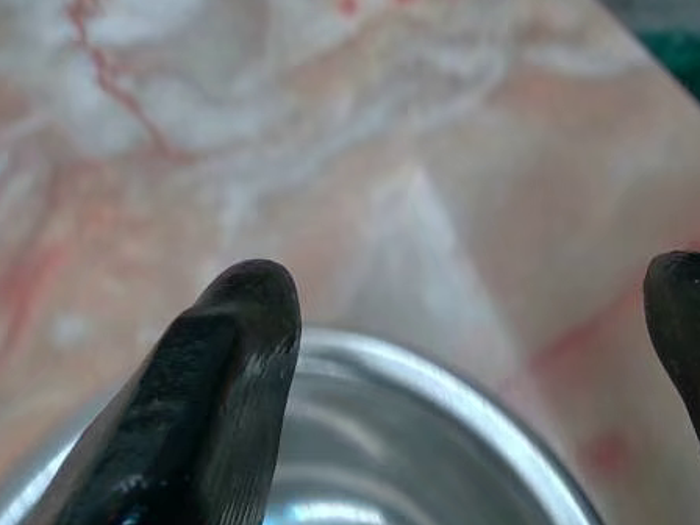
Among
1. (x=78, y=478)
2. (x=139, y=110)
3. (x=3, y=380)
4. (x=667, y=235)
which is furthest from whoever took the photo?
(x=139, y=110)

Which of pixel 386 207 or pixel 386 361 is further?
pixel 386 207

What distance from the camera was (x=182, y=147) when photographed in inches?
9.08

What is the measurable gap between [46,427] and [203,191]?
8.4 cm

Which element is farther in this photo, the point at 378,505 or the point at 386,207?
the point at 386,207

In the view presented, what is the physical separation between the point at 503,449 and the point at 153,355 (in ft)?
0.21

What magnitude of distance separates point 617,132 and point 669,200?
0.03 m

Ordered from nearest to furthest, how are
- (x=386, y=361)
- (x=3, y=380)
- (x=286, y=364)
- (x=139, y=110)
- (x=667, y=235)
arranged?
1. (x=286, y=364)
2. (x=386, y=361)
3. (x=667, y=235)
4. (x=3, y=380)
5. (x=139, y=110)

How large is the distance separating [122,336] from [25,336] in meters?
0.03

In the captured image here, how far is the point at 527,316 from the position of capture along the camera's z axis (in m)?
0.16

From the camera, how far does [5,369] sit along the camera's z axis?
19.6 centimetres

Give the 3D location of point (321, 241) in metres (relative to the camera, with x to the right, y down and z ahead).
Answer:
(-0.008, -0.007, 0.192)

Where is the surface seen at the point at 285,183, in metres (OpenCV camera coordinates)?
(-0.021, -0.026, 0.209)

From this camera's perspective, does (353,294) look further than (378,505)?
Yes

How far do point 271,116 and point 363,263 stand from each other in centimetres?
7.6

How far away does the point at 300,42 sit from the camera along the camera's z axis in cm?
24.8

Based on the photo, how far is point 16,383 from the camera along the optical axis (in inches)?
7.58

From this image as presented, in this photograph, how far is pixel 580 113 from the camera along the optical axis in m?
0.19

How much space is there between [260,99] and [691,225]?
0.501ft

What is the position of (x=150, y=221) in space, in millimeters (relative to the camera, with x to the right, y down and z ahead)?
(-65, -14, 214)

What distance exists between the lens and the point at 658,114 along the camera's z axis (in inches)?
7.31

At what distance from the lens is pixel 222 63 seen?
253 millimetres

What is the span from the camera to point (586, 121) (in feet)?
0.63
